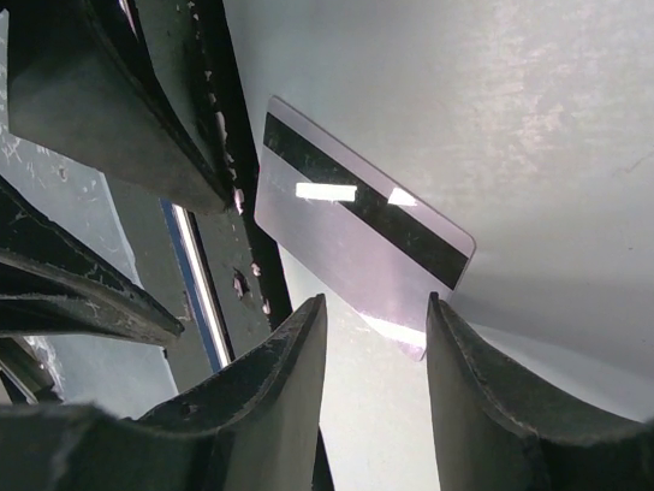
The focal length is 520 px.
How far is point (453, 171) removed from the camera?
0.130 m

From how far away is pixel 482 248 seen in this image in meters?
0.132

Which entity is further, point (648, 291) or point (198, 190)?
point (198, 190)

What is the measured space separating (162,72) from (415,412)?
16.2 centimetres

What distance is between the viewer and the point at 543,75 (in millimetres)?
105

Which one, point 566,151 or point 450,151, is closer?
point 566,151

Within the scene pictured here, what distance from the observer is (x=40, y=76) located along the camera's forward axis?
0.173 metres

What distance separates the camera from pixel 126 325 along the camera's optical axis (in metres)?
0.167

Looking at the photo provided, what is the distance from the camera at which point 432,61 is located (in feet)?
0.407

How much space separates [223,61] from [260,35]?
0.084 ft

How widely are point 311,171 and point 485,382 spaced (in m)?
0.104

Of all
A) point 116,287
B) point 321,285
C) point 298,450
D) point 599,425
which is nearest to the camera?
point 599,425

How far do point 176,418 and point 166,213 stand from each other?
19.6 centimetres

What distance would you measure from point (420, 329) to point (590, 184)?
7.2 centimetres

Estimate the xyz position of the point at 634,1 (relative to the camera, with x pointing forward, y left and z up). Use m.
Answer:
(0.088, -0.056, 0.044)

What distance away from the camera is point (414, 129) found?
5.31 inches

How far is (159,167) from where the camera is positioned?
197mm

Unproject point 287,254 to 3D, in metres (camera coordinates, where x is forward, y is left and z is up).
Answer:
(0.199, 0.014, -0.003)

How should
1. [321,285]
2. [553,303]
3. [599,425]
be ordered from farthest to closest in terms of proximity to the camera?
[321,285] > [553,303] > [599,425]

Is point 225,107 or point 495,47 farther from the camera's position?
point 225,107

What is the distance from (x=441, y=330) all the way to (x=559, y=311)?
0.106 ft

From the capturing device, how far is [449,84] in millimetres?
123

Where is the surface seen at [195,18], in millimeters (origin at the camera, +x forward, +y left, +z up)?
(184, 45, 78)
